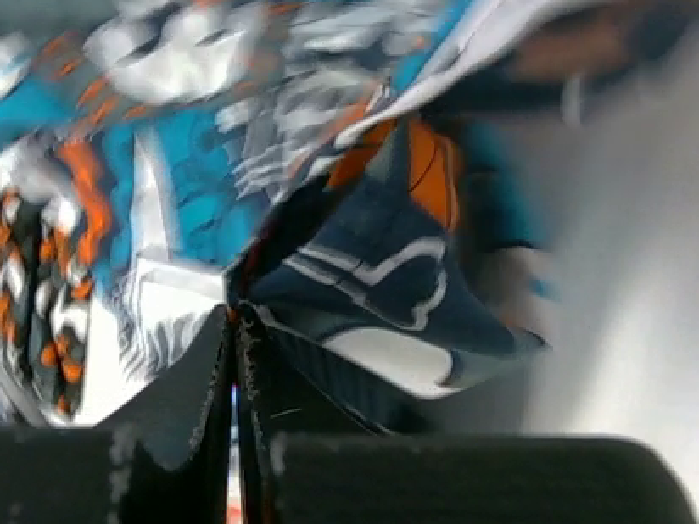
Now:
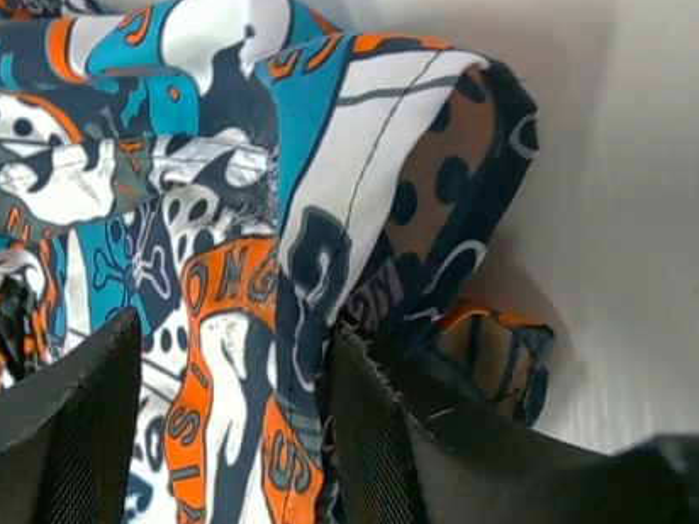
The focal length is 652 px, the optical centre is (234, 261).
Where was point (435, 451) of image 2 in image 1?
on the gripper
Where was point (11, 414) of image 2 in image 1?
on the gripper
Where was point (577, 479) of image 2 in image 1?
on the gripper
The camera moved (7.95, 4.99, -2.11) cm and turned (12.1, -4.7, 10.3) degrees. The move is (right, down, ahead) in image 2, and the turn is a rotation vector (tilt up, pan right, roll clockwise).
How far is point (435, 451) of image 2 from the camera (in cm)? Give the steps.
Same point in image 1: it moves with the camera, so can't triangulate
Estimated depth ≈ 6.8 cm
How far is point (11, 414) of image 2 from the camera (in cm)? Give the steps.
Same point in image 1: it moves with the camera, so can't triangulate
Estimated depth ≈ 8.4 cm
